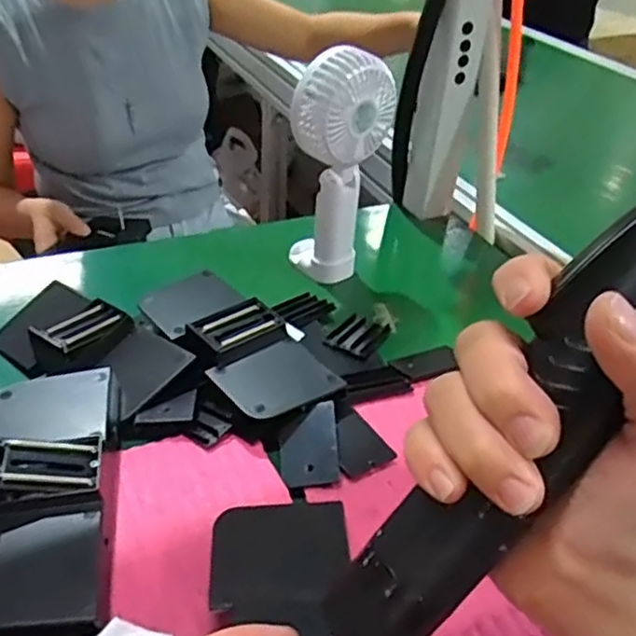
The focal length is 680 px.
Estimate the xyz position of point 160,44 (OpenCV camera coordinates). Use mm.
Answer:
(-202, -353, 879)

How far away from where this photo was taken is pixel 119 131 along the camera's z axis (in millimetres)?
892

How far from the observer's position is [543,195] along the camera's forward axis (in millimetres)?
1723

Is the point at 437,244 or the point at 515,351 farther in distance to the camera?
the point at 437,244

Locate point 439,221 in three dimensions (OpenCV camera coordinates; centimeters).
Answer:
(13.1, -10.4, 73.6)

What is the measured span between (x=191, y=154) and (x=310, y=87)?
58.5cm

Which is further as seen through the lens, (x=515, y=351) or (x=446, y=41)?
(x=446, y=41)

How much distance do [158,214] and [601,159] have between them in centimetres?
103.6

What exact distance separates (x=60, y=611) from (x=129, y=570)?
0.044m

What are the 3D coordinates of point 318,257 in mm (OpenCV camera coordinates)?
(0, -54, 608)

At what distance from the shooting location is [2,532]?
1.144 feet

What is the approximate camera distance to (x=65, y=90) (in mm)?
848

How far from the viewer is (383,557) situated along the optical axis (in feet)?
0.715

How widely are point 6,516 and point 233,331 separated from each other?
0.612ft

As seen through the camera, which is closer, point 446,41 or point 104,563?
point 104,563

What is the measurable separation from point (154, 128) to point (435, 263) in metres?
0.438

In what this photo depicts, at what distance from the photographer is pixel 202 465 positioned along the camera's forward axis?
0.422 meters

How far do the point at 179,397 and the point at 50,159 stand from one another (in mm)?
626

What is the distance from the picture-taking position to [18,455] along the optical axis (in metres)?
0.365

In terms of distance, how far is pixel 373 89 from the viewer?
0.526 meters

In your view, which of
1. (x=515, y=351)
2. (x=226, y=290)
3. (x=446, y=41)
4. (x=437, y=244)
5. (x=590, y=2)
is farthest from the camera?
(x=590, y=2)

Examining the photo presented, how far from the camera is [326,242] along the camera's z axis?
0.599 meters

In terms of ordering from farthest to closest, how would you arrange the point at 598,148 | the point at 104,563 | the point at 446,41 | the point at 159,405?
the point at 598,148, the point at 446,41, the point at 159,405, the point at 104,563
